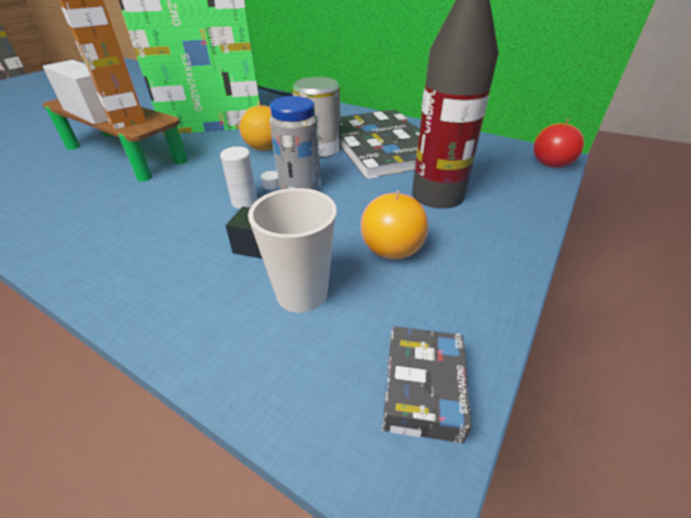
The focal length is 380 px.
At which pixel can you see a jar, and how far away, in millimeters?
(296,142), 483 millimeters

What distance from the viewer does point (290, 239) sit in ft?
0.995

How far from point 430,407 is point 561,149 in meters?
0.476

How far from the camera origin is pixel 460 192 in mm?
509

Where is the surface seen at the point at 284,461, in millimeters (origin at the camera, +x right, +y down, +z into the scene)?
(-44, 145, 272)

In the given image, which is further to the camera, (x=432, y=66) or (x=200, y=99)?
(x=200, y=99)

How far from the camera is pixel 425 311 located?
37.9cm

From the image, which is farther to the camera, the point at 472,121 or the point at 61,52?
the point at 61,52

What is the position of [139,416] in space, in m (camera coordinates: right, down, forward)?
(-0.621, 0.474, 1.141)

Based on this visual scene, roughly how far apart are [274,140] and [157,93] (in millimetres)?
324

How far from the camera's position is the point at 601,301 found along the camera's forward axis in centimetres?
148.5

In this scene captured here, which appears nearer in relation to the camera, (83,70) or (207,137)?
(83,70)

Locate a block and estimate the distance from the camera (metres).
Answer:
(76,91), 0.536 metres

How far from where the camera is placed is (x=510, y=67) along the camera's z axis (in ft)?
2.941

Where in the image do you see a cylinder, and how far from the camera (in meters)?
(239, 176), 0.488 meters

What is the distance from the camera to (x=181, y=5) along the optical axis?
0.593 meters

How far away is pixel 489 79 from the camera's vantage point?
1.378 feet

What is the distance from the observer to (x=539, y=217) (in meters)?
0.502

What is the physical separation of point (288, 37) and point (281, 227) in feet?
3.381

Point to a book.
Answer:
(380, 142)

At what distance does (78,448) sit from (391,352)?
1191mm
